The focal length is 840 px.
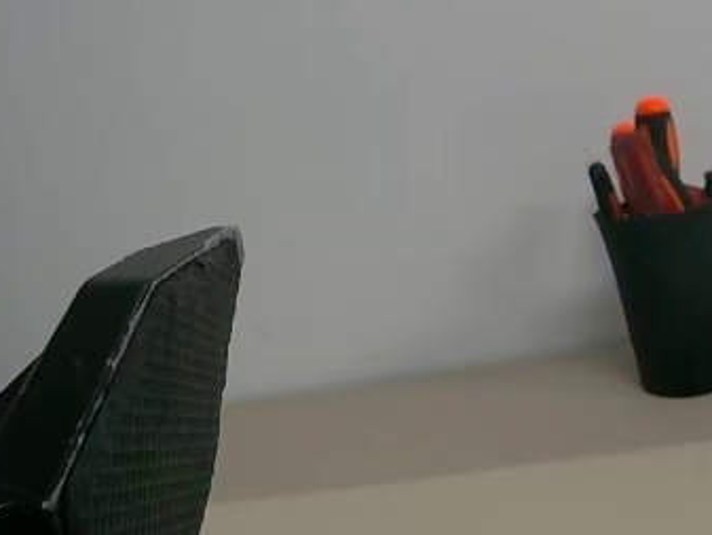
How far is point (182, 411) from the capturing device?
8.3 cm

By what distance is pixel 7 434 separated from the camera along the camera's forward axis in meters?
0.065

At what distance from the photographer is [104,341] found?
7.0 cm

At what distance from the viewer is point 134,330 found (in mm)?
71

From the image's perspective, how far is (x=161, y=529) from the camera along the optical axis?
0.078 metres

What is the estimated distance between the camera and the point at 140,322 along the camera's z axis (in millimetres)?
73

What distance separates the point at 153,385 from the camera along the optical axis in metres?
0.075

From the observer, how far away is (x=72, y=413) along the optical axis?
65 mm

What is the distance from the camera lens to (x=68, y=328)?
72 millimetres
